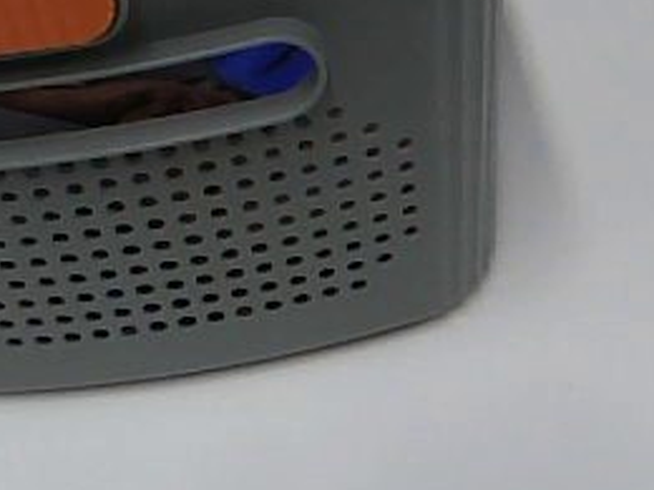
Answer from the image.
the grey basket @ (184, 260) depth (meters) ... 0.408
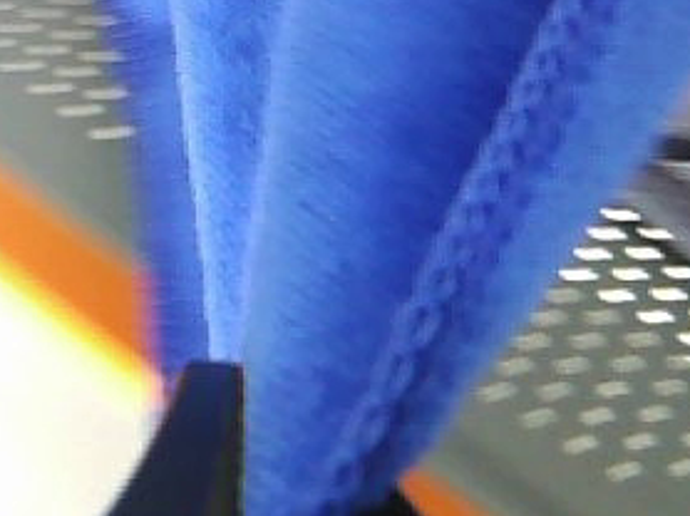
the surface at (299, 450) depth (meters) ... 0.099
